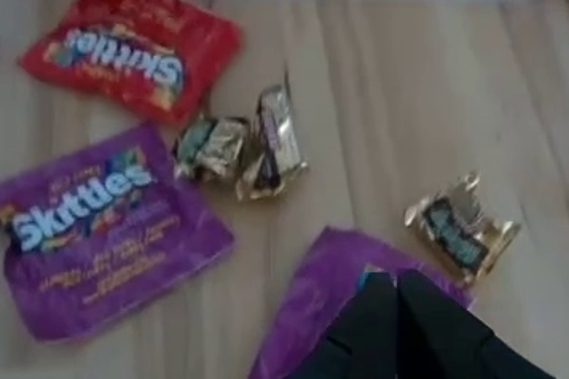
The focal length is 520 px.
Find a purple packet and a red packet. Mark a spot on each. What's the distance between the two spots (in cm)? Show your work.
Purple packet: at (115, 231), depth: about 20.6 cm
Red packet: at (141, 48), depth: about 24.1 cm
Gap in the image plane: about 8.4 cm
Depth gap = 24.1 - 20.6 = 3.5 cm
Total distance = sqrt(gap in the image plane^2 + depth gap^2) = sqrt(8.4^2 + 3.5^2) = 9.1 cm
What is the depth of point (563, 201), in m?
0.26
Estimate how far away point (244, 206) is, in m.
0.23
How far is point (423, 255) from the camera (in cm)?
23.4
